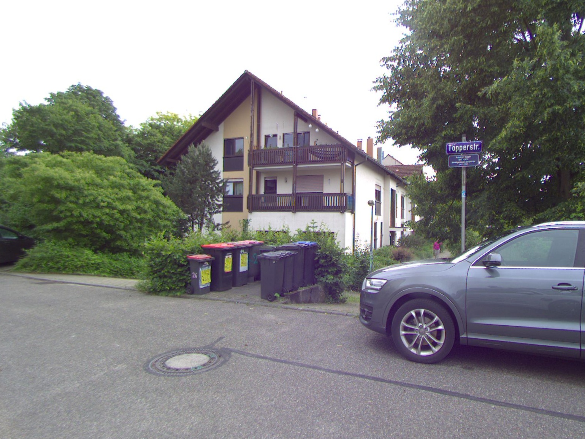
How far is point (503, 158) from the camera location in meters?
9.77

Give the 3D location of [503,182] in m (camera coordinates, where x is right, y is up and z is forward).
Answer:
(5.12, 0.86, 8.68)

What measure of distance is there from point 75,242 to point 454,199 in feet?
44.4

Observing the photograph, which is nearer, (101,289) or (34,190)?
(101,289)

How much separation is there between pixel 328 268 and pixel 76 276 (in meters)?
7.29

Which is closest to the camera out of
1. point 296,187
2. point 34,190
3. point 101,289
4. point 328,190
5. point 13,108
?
point 101,289

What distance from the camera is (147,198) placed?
15534 mm

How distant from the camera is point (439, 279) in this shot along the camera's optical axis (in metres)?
3.98

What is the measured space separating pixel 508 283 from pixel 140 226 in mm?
14434

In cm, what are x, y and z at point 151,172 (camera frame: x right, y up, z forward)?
(-1458, 477, 4043)

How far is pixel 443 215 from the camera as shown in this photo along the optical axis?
41.0 feet

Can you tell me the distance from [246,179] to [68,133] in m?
14.4

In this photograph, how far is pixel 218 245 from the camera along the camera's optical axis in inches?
343

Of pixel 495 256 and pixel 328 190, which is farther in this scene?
pixel 328 190

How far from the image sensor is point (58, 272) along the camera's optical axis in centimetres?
1241

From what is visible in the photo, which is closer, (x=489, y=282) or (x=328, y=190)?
(x=489, y=282)

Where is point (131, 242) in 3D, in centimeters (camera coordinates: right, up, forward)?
(-615, -85, 1497)

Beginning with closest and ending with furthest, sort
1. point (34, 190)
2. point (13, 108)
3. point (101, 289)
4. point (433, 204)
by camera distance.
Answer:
point (101, 289)
point (433, 204)
point (34, 190)
point (13, 108)

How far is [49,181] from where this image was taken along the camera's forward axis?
45.5 feet

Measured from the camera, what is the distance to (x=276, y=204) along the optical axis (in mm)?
23440

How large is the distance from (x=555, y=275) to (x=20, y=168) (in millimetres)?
14964

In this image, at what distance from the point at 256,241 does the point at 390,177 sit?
2344 centimetres

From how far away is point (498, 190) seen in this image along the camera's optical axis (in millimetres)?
8789
